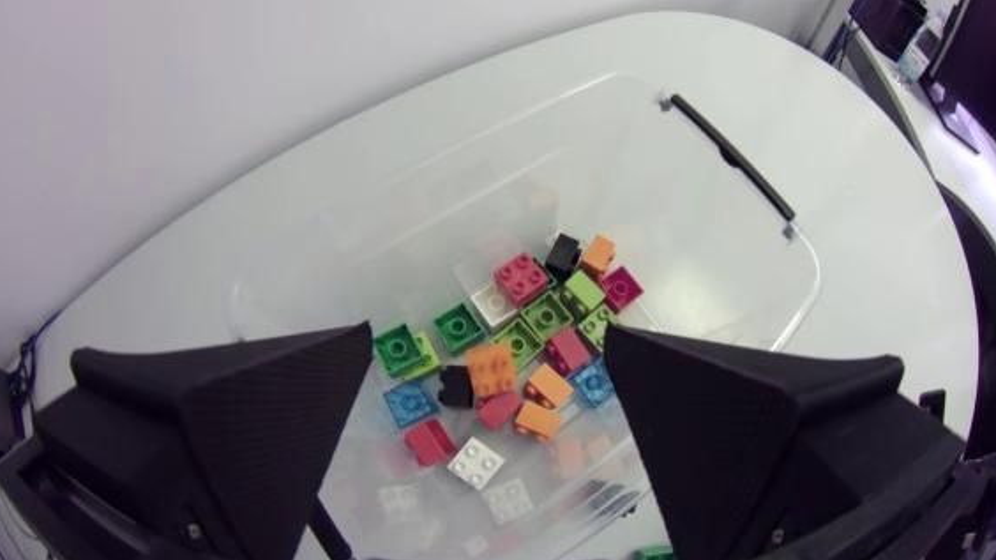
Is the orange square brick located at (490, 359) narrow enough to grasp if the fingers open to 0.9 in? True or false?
False.

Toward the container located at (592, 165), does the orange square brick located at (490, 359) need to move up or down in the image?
Up.

